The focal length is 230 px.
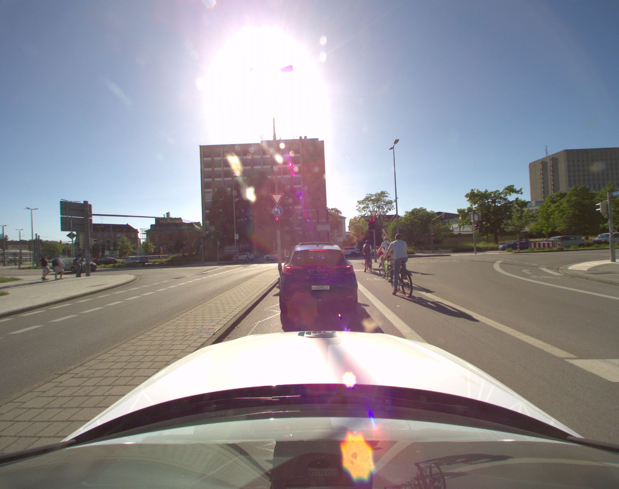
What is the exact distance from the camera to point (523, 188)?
42.8 metres

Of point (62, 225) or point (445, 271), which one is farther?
point (62, 225)

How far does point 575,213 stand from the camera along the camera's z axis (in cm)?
4575

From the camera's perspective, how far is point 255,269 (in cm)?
1616

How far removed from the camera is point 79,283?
13.7 meters

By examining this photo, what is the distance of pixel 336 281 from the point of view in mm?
4965

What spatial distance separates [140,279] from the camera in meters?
14.3

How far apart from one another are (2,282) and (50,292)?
11271 mm

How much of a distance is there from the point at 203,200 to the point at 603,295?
287ft

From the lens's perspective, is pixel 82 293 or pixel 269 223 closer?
pixel 82 293

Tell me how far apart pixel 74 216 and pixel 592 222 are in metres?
77.2

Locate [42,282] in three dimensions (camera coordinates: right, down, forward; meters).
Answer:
(-18.00, 2.59, 15.39)

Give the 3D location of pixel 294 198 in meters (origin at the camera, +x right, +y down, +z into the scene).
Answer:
(-4.77, -10.66, 55.72)

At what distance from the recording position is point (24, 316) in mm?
6151

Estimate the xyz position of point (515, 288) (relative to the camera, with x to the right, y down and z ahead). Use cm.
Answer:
(648, 145, 744)

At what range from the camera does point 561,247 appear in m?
23.1

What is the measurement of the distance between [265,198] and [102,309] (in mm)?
53510

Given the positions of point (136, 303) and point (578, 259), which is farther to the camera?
point (578, 259)

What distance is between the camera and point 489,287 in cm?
760

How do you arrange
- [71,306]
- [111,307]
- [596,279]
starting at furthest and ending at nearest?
[596,279] → [71,306] → [111,307]

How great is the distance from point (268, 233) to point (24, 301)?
44.0 metres

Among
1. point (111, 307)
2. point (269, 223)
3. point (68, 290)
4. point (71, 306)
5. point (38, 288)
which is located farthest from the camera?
point (269, 223)

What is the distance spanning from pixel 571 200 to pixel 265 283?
67.0 metres
